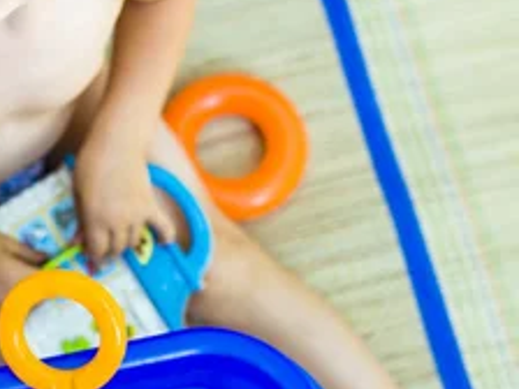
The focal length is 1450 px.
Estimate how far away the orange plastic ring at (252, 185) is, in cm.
111.6
